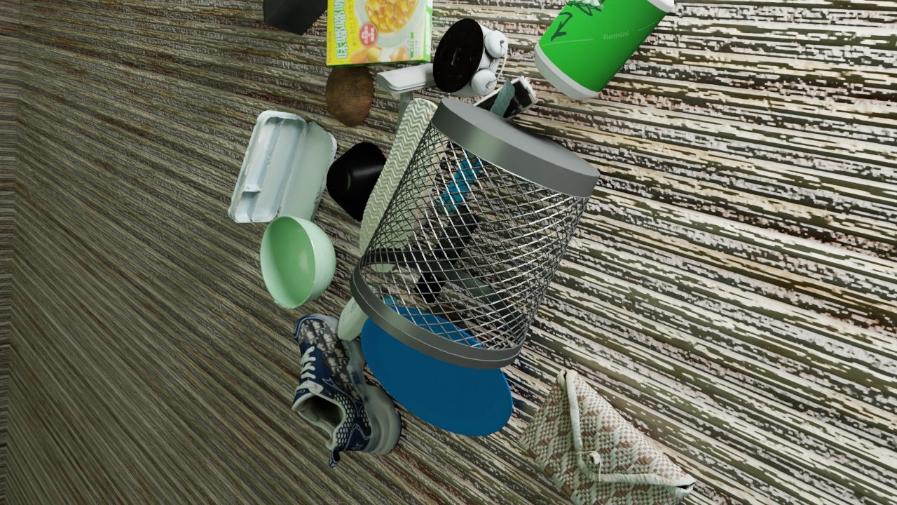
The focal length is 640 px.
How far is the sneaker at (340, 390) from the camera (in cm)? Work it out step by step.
Edge pixels: (303, 316), (384, 454)
Real size across the line of sight ≈ 24.7 cm
Size in pixels = √((384 − 303)² + (454 − 316)²) = 160 px
Depth = focal length × real size ÷ size in pixels = 640 × 24.7 ÷ 160 = 98.8 cm
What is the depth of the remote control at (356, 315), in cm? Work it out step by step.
Edge pixels: (368, 285), (342, 340)
Real size across the line of sight ≈ 9.3 cm
Size in pixels = √((368 − 342)² + (340 − 285)²) = 61 px
Depth = focal length × real size ÷ size in pixels = 640 × 9.3 ÷ 61 = 97.6 cm
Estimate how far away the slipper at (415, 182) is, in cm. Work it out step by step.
Edge pixels: (430, 101), (377, 248)
Real size across the line of sight ≈ 22.0 cm
Size in pixels = √((430 − 377)² + (248 − 101)²) = 156 px
Depth = focal length × real size ÷ size in pixels = 640 × 22.0 ÷ 156 = 90.3 cm
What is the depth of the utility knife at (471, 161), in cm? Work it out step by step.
Edge pixels: (513, 86), (446, 211)
Real size across the line of sight ≈ 18.1 cm
Size in pixels = √((513 − 446)² + (211 − 86)²) = 142 px
Depth = focal length × real size ÷ size in pixels = 640 × 18.1 ÷ 142 = 81.6 cm
